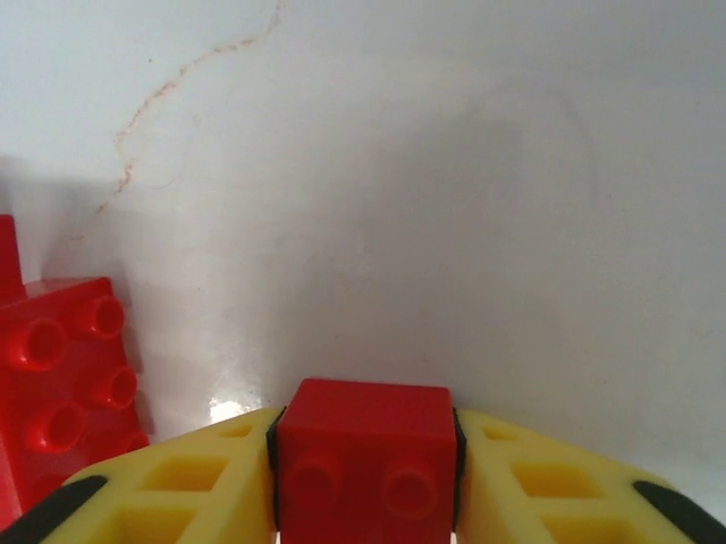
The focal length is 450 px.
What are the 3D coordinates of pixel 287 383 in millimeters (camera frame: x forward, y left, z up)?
(98, 16, -25)

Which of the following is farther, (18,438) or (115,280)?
(115,280)

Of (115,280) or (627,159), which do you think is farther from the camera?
(115,280)

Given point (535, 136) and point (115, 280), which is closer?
point (535, 136)

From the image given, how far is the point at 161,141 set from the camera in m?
0.092

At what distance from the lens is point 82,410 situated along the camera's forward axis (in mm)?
87

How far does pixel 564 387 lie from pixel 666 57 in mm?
61

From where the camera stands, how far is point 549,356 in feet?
0.286

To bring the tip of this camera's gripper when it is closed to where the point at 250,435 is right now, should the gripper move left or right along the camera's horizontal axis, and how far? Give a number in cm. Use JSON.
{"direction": "left", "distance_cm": 2.1}

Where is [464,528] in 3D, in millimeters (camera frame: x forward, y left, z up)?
(77, -18, -45)

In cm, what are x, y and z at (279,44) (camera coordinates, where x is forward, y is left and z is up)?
(8.4, 1.5, 4.3)

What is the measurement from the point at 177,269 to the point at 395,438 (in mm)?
58

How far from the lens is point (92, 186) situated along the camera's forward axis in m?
0.096

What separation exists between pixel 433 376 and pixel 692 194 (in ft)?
0.189

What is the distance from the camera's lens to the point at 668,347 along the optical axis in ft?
0.273

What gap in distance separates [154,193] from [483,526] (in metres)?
0.088

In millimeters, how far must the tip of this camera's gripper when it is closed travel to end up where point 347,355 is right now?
17

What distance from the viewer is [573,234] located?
0.269ft

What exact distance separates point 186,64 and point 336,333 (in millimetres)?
62

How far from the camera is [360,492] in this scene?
76 mm

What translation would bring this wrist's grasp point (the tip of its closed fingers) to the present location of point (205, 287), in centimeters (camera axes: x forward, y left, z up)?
(0.3, 3.5, 3.0)

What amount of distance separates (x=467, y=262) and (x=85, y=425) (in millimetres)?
84

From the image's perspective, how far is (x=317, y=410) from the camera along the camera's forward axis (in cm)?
8.2

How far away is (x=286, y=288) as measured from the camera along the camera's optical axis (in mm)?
94
